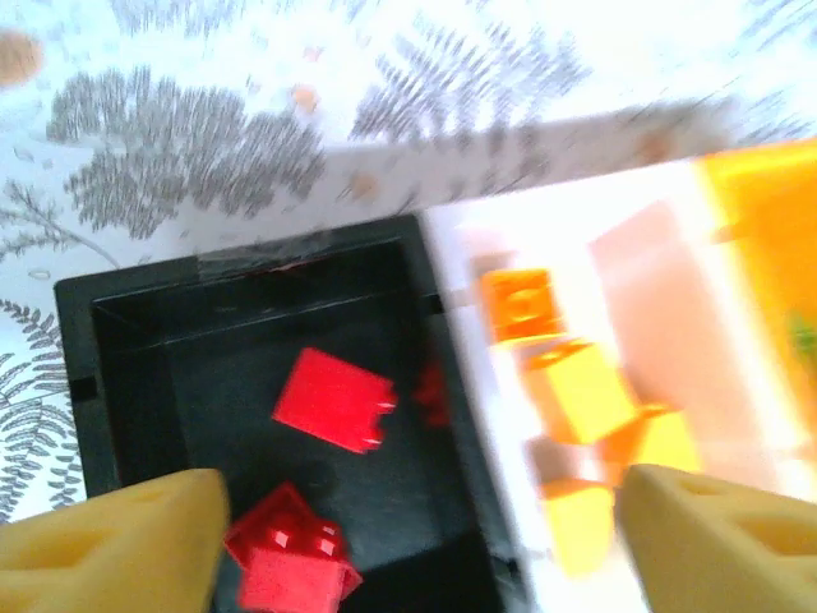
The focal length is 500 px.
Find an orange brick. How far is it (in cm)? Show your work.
Pixel: (582, 399)
Opposite edges: (558, 346), (601, 438)
Apparent size = √((601 − 558)² + (438 − 346)²) = 102 px
Real size ≈ 4.5 cm
Distance from the camera = focal length × real size / apparent size = 500 × 4.5 / 102 = 22.1 cm
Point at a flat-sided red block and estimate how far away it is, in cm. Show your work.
Pixel: (336, 401)
Opposite edges: (288, 381), (378, 418)
Apparent size = √((378 − 288)² + (418 − 381)²) = 97 px
Real size ≈ 3.9 cm
Distance from the camera = focal length × real size / apparent size = 500 × 3.9 / 97 = 20.1 cm
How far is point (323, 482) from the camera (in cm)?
22.4
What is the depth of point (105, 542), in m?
0.066
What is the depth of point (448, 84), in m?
0.285
